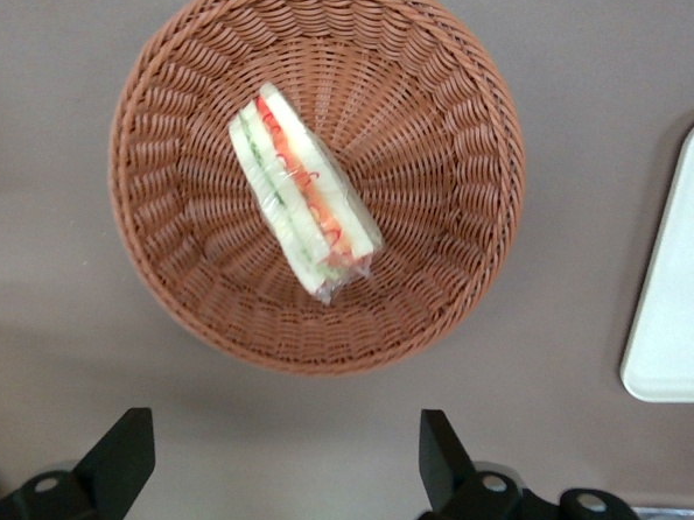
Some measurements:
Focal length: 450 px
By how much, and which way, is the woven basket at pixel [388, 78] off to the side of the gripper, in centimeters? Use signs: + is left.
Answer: -6.0
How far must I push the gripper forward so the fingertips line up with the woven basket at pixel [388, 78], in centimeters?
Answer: 19.1
